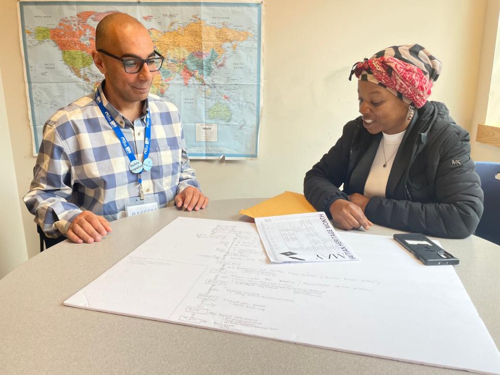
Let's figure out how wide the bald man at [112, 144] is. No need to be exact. 0.5 metres
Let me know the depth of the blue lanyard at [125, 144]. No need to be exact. 1.4 metres
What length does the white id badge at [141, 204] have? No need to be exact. 0.1 metres
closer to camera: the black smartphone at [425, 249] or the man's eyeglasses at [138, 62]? the black smartphone
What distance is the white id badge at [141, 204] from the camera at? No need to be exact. 1.4 metres
